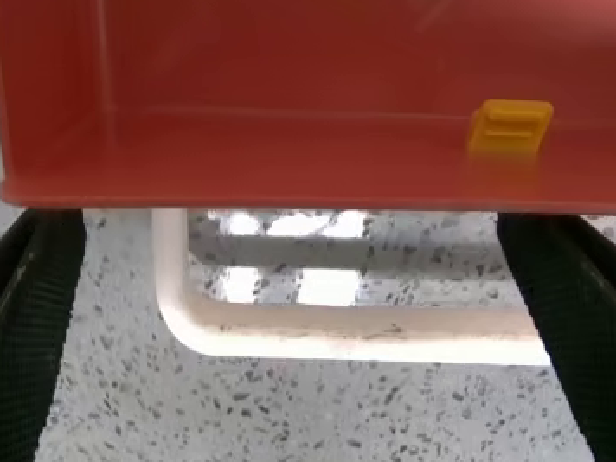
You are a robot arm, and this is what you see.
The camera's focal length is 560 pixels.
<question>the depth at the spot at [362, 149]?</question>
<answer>Its depth is about 12.6 cm.</answer>
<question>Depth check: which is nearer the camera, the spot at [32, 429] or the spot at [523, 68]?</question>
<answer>Going with the spot at [32, 429].</answer>
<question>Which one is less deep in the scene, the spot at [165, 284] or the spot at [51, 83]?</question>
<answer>The closer one is the spot at [51, 83].</answer>
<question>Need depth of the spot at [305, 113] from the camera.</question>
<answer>Close to 14.9 cm.</answer>
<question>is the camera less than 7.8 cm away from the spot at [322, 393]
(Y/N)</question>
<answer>N</answer>
